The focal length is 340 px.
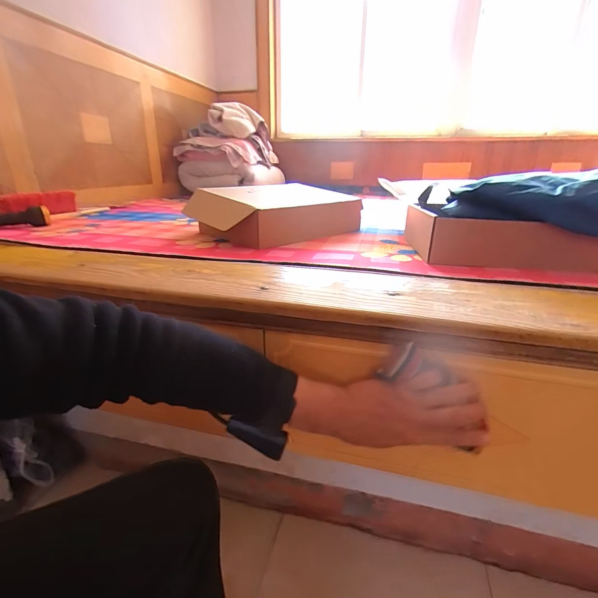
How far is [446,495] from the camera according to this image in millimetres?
800

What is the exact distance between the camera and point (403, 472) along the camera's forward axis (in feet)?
1.535

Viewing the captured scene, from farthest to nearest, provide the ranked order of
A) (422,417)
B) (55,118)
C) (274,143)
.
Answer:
(274,143) → (55,118) → (422,417)

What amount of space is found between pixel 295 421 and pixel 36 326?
0.256m

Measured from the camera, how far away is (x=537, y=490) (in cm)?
42.6

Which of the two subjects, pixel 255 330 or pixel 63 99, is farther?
pixel 63 99

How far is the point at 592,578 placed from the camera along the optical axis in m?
0.756

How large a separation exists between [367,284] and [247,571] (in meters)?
0.735

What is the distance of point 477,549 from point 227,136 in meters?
2.015

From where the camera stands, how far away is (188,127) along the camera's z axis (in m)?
1.904

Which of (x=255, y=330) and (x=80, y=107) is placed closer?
(x=255, y=330)

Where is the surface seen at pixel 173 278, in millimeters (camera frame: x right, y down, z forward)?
(-183, -30, 499)

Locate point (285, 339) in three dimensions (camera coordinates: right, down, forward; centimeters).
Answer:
(-1.7, 5.2, 44.7)

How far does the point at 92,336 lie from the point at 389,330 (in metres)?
0.300

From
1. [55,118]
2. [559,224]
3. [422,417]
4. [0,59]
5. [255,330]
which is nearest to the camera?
[422,417]

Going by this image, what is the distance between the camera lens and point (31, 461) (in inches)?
34.97

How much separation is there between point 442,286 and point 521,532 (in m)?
0.693

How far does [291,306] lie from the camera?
0.421m

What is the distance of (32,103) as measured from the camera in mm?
1117

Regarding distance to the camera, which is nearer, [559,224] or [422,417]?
[422,417]

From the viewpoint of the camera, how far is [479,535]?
80.2cm

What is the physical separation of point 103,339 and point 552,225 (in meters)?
0.683

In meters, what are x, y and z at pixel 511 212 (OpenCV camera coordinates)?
(0.373, -0.152, 0.600)
